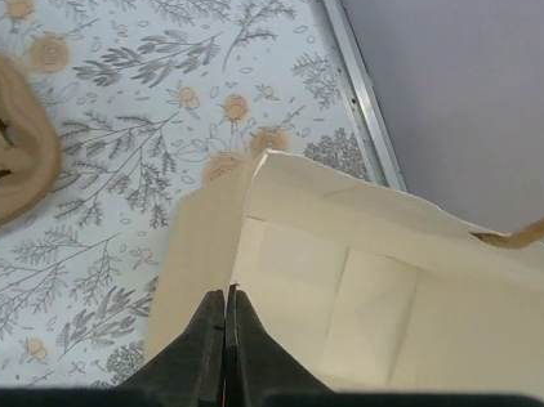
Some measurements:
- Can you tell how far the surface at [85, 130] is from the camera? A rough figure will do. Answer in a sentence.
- The z-distance from the camera to the surface at [85, 130] is 0.37m.
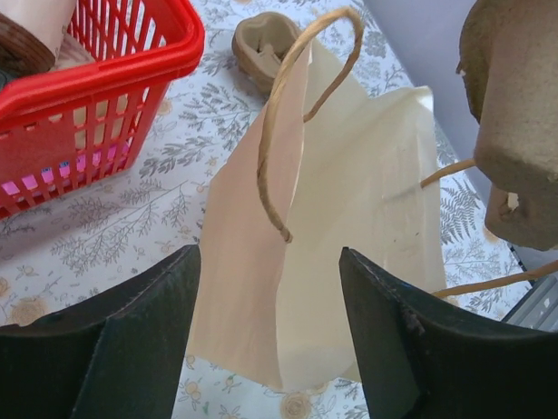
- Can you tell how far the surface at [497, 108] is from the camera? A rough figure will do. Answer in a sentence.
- The z-distance from the camera to the surface at [497, 108] is 0.09m.
